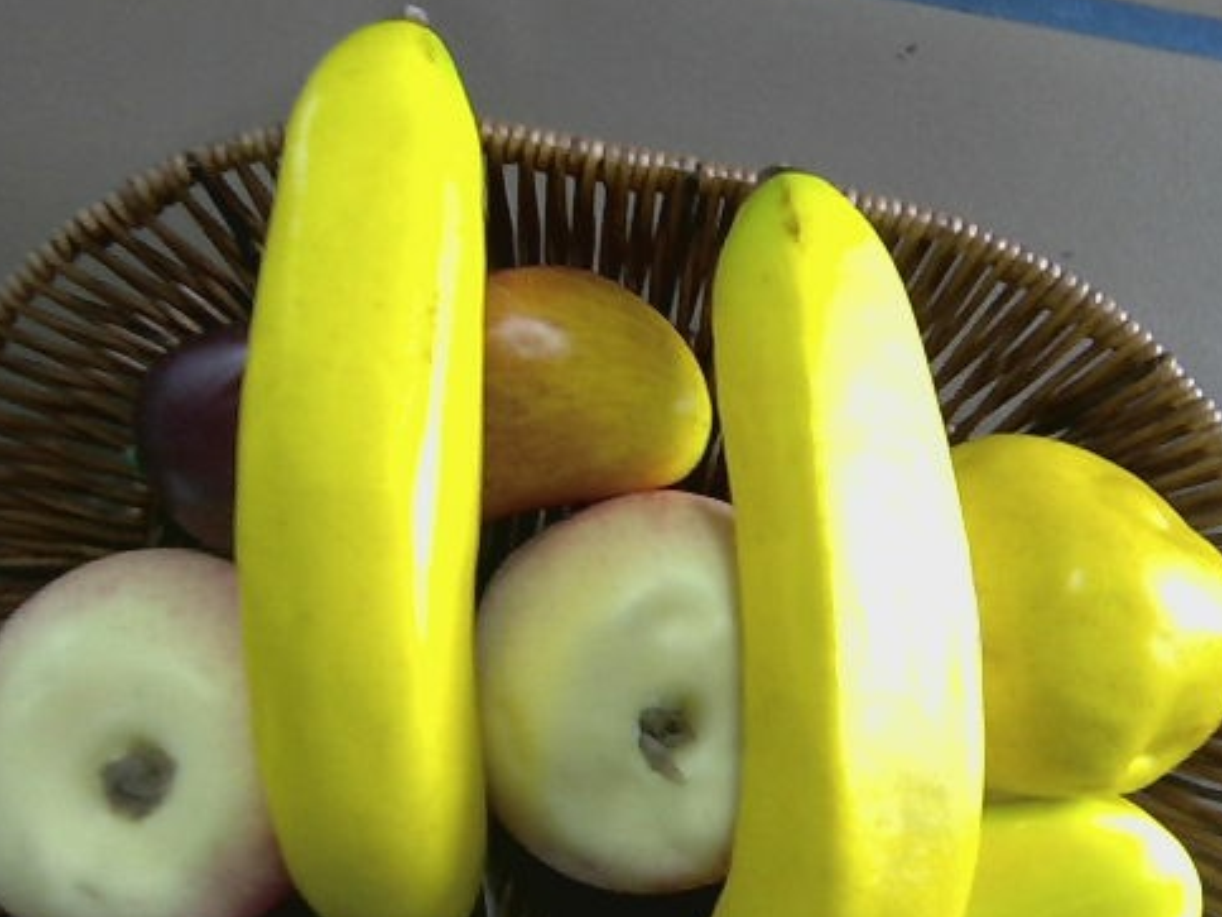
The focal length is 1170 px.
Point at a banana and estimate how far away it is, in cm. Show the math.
Pixel: (359, 413)
Endpoints: (238, 485), (478, 485)
Size in the image = 478 - 238 = 240 px
Actual size ≈ 4.0 cm
Depth = focal length · actual size / size in the image = 1170 · 4.0 / 240 = 19.5 cm
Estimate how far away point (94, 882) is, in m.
0.214
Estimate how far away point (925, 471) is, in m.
0.197
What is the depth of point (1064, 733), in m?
0.211
